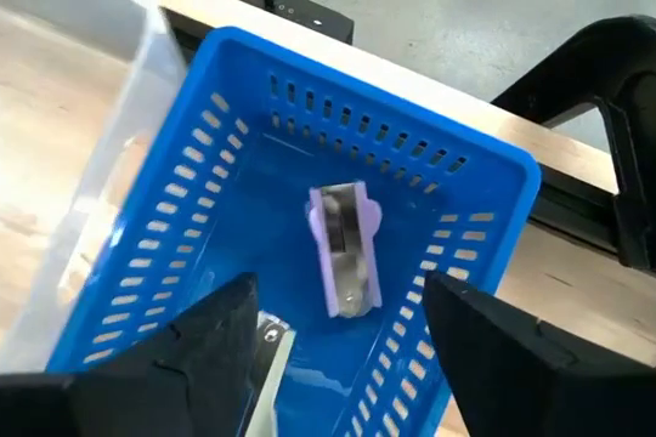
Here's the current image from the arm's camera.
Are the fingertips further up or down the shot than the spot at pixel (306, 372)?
Up.
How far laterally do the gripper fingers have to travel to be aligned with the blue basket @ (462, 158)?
Right: 4.0 centimetres.
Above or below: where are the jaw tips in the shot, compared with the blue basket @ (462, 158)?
Below.
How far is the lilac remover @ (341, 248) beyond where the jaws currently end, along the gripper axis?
4.3 centimetres.
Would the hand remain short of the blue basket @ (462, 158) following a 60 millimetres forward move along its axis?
No.
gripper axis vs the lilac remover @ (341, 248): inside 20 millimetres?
Yes.
